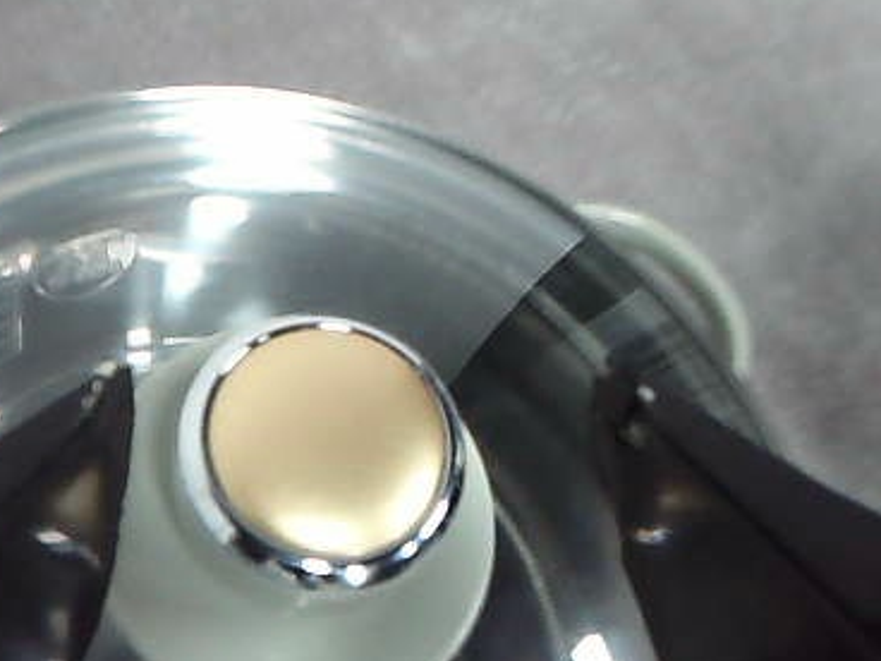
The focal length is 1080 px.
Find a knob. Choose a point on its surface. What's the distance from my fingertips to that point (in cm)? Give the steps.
Where the fingertips would meet: pixel (365, 398), depth ≈ 13.3 cm
Knob: pixel (329, 446), depth ≈ 16.7 cm
Ahead = object depth - fingertip depth = 16.7 - 13.3 = 3.4 cm
Right of the fingertips ≈ -0.6 cm
Down from the fingertips ≈ 1.4 cm
Distance = sqrt(ahead^2 + right^2 + down^2) = sqrt(3.4^2 + (-0.6)^2 + 1.4^2) = 3.7 cm
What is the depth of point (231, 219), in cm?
27.5
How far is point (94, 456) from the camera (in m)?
0.113
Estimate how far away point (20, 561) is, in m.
0.098
